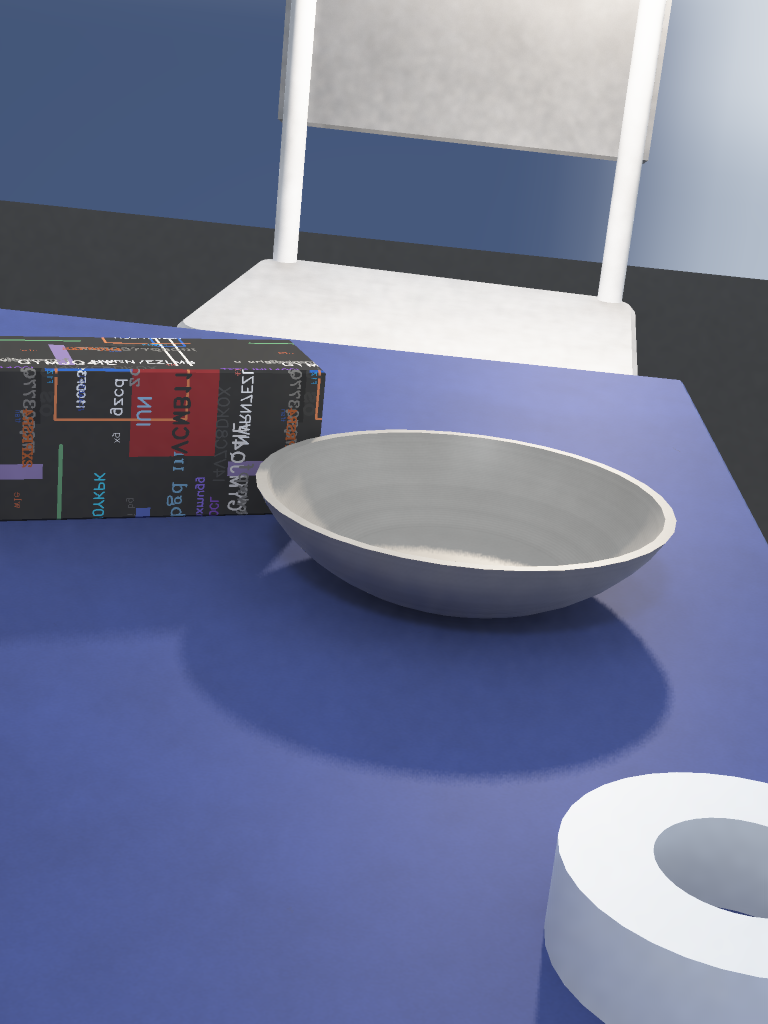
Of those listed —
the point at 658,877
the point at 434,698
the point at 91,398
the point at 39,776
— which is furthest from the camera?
the point at 91,398

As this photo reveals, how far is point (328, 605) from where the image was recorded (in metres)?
0.413

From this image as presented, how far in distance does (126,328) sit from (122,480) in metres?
0.241

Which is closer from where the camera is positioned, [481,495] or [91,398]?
[91,398]

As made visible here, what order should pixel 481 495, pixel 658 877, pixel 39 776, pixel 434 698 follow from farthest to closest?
pixel 481 495
pixel 434 698
pixel 39 776
pixel 658 877

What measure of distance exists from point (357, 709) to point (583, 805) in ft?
0.271

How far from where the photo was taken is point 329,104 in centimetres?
176.2

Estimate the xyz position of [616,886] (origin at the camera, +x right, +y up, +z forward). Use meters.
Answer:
(0.039, -0.063, 0.262)

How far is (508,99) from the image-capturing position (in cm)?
173.2

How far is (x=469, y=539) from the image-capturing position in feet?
1.507

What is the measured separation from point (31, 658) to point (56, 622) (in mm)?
22

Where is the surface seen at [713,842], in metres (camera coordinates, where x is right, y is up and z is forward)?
(0.061, -0.061, 0.289)

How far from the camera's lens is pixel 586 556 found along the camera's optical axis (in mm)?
445

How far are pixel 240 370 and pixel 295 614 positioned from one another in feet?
0.284

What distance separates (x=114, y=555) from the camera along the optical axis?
43.2 centimetres

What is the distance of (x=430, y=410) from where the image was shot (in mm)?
604

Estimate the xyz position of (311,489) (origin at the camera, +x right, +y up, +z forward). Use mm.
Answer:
(-21, 7, 452)

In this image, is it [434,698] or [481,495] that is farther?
[481,495]

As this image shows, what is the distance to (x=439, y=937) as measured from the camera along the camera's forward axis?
27.6 centimetres

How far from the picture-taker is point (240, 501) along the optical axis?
1.540 feet

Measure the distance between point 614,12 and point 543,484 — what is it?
134.1cm

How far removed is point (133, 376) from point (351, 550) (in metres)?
0.099

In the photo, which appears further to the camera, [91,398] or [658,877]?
[91,398]
